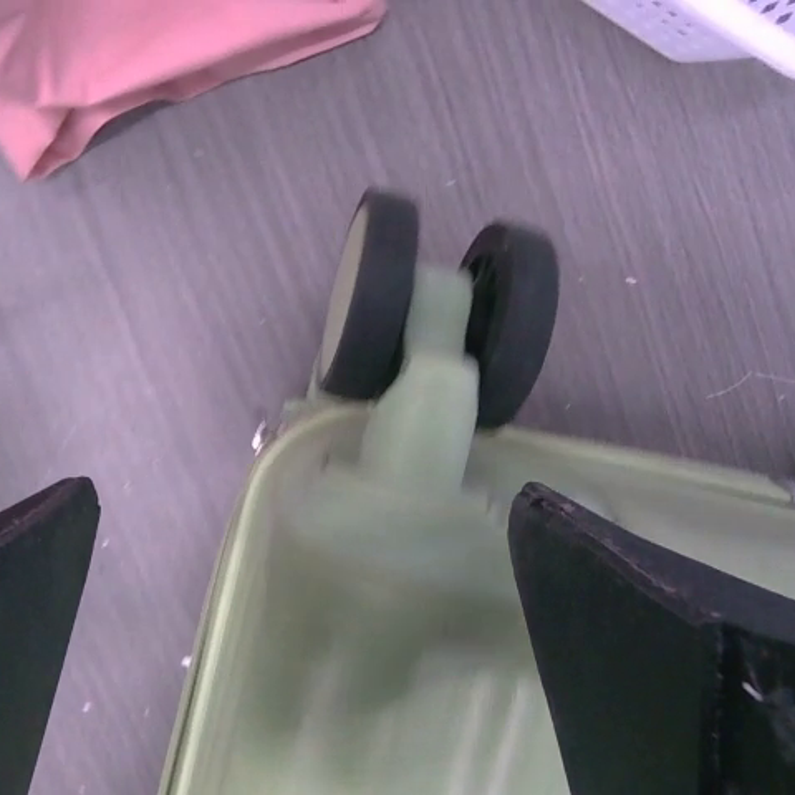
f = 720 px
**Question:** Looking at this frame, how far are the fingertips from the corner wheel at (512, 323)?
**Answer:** 2.5 in

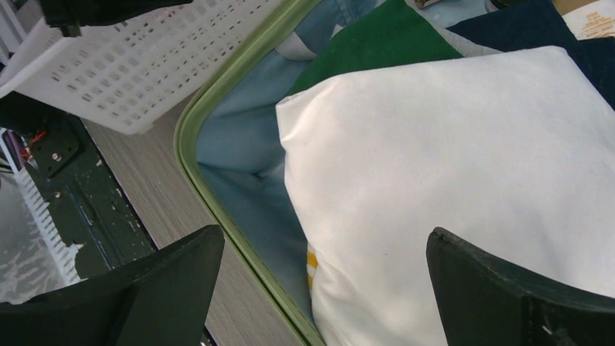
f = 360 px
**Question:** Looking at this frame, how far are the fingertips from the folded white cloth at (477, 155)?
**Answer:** 5.2 in

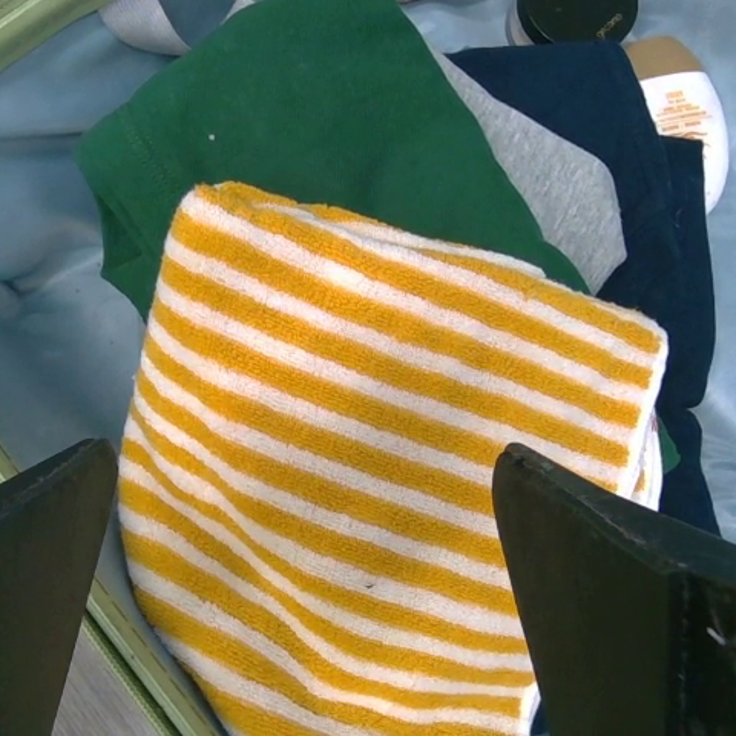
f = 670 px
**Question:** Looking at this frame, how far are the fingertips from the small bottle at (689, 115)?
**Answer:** 12.8 in

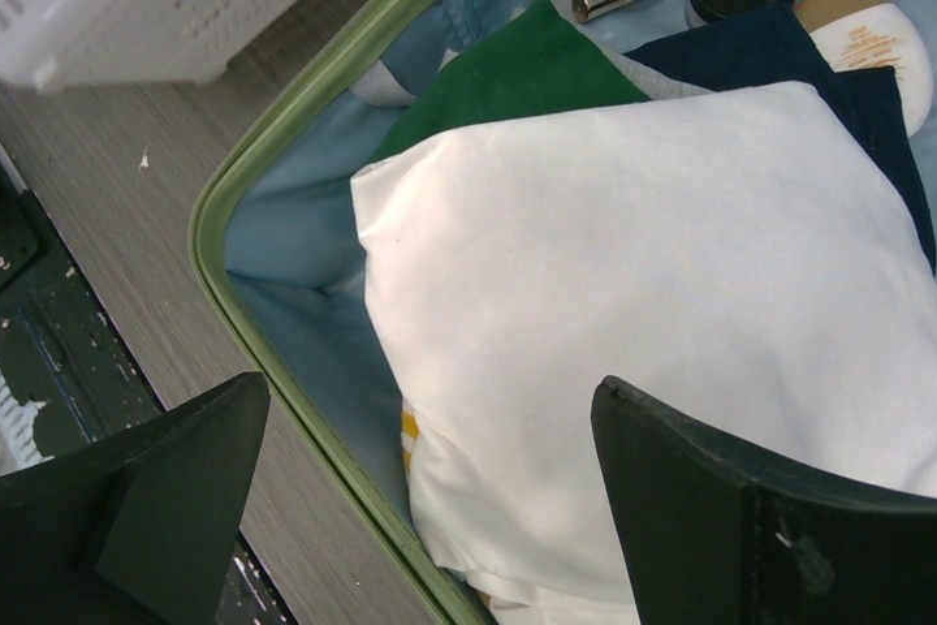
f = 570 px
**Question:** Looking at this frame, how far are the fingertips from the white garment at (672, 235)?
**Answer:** 5.5 in

